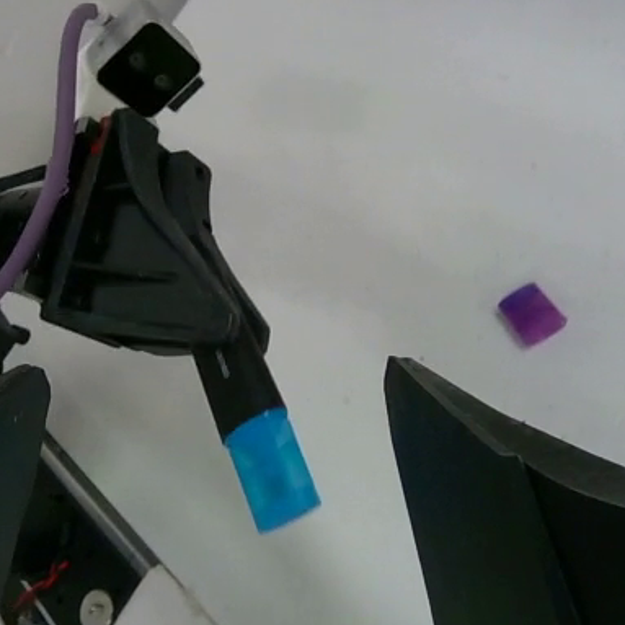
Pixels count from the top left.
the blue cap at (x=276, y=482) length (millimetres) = 36
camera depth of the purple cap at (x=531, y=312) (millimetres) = 370
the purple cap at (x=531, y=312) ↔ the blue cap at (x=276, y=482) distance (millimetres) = 227
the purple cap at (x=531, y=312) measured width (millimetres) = 27
